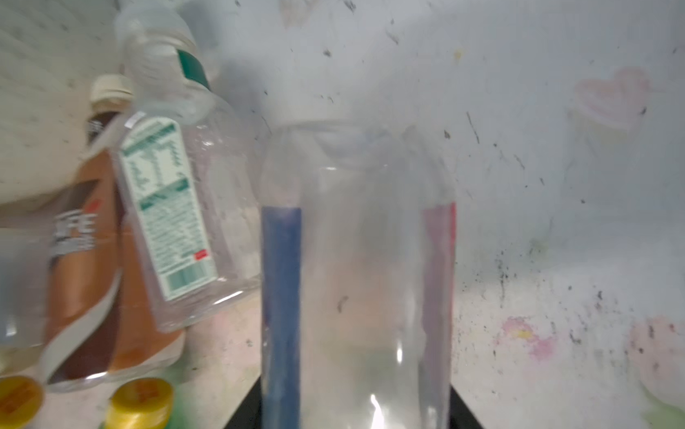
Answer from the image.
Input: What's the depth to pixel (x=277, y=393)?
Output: 6.2 centimeters.
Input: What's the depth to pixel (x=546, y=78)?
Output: 15.7 centimeters.
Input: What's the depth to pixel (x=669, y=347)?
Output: 13.7 centimeters.
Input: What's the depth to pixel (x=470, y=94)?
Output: 16.4 centimeters.
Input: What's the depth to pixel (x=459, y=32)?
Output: 16.8 centimeters.
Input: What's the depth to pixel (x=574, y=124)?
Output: 15.3 centimeters.
